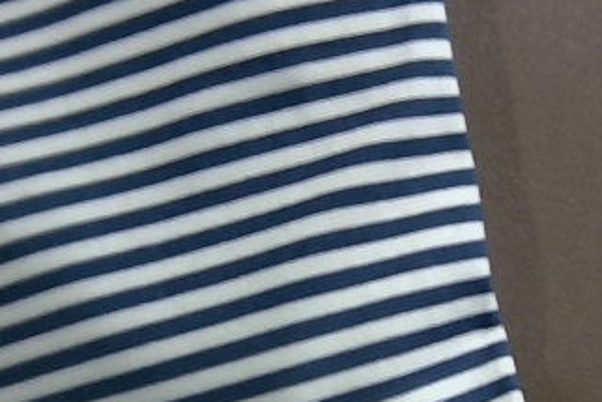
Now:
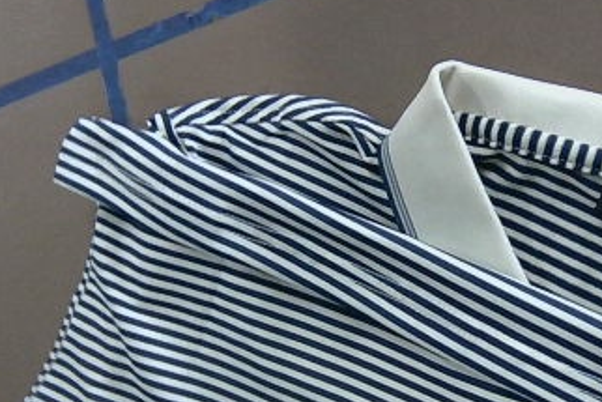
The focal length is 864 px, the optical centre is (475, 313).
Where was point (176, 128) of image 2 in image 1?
out of view
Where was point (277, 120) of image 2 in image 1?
out of view
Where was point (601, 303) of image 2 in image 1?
out of view
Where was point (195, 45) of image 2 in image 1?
out of view
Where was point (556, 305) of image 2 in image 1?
out of view
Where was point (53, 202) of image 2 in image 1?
out of view
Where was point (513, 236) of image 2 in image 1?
out of view
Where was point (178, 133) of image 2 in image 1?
out of view
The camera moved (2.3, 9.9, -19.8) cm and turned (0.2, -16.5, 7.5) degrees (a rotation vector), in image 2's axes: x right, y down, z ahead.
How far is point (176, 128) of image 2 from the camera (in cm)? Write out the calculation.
In image 1: out of view, so can't triangulate
Estimated depth: about 33.1 cm
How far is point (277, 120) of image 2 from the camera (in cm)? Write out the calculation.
In image 1: out of view, so can't triangulate
Estimated depth: about 32.6 cm
